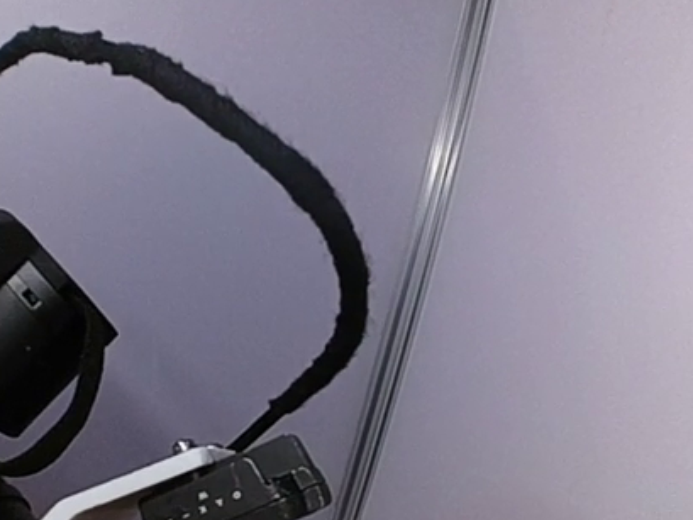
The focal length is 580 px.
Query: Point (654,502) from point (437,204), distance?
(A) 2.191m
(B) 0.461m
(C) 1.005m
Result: B
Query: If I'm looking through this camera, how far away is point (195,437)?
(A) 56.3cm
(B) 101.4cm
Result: A
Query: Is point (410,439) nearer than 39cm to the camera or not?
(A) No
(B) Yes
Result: A
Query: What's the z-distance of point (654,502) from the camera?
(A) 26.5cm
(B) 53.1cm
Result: B
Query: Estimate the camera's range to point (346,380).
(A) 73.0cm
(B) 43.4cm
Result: A
